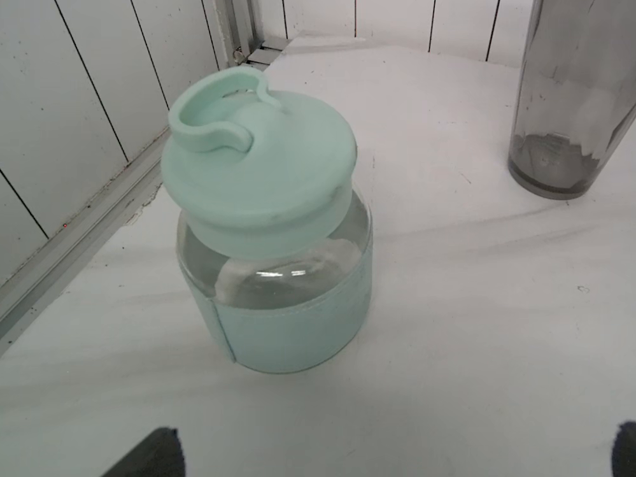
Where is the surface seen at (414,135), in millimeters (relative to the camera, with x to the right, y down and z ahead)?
(73, -71, 304)

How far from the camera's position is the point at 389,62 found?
1.229 feet

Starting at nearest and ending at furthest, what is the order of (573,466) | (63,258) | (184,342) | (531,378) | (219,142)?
1. (219,142)
2. (573,466)
3. (531,378)
4. (184,342)
5. (63,258)

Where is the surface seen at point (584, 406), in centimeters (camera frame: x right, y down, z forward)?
(11.8, 7.0, 18.0)

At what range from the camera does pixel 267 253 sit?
152 millimetres

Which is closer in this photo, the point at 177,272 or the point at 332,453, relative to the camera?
the point at 332,453

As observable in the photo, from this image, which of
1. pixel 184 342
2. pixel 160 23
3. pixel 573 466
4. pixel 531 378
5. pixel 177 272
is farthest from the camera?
pixel 160 23

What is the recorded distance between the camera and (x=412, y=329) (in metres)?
0.21

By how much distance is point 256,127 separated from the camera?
5.68 inches

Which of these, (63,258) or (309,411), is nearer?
(309,411)

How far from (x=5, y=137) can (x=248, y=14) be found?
247 mm

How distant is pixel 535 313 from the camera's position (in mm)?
208

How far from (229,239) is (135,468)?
7.3 centimetres

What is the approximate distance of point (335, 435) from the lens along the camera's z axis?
18.6cm

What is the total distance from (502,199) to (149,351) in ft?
0.69

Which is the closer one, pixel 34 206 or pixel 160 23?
pixel 34 206

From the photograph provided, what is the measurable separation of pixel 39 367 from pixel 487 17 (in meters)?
0.39

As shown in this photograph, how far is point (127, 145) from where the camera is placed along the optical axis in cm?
38.3

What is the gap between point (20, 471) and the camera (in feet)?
0.63

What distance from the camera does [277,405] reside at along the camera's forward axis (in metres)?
0.20

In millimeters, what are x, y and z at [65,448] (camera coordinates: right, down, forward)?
(-97, 76, 195)

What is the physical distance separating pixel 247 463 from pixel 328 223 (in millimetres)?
98
